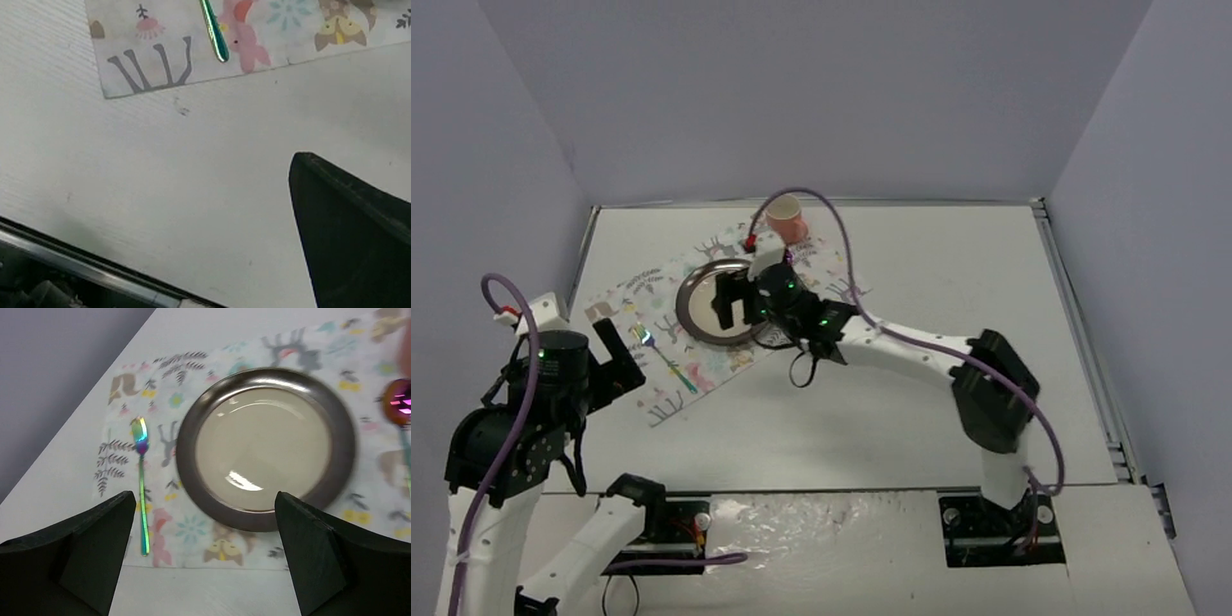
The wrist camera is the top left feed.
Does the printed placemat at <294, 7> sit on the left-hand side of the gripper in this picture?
No
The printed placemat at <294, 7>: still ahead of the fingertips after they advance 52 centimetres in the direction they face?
No
